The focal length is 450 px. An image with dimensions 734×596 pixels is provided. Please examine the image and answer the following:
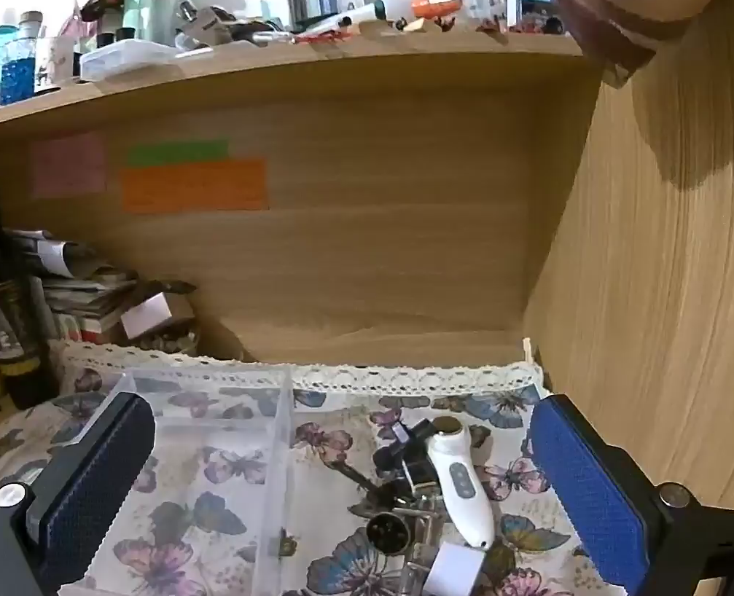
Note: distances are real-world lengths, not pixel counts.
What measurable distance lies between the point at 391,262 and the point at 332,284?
7.9 centimetres

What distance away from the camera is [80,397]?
438mm

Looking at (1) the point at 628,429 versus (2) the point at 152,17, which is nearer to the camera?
(1) the point at 628,429

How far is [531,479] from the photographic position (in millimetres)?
348

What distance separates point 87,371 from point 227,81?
0.392m

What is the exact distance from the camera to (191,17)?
1.265 feet

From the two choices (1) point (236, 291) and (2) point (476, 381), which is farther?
(1) point (236, 291)

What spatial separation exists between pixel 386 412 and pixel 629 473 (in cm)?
40.1

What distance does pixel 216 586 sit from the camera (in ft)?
0.800

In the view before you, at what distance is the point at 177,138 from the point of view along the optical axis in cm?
50.7

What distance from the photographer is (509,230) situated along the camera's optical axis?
521 mm

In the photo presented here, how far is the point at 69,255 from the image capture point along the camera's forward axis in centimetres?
47.5

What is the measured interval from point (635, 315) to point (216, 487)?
34.9cm

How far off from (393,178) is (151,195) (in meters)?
0.315

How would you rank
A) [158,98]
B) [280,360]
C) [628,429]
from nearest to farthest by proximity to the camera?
1. [628,429]
2. [158,98]
3. [280,360]

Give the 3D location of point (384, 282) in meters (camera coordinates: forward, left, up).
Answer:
(0.553, -0.021, 0.019)

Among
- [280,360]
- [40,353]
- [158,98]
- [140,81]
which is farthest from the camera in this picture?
[280,360]

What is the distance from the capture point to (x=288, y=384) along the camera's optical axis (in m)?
0.473

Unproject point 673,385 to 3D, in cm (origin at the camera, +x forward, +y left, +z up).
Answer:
(21.6, -18.0, -5.3)

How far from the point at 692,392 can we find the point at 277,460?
1.094 ft

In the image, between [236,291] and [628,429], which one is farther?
[236,291]

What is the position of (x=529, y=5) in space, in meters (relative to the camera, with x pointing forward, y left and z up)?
(0.304, -0.142, 0.244)

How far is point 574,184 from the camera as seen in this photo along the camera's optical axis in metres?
0.360
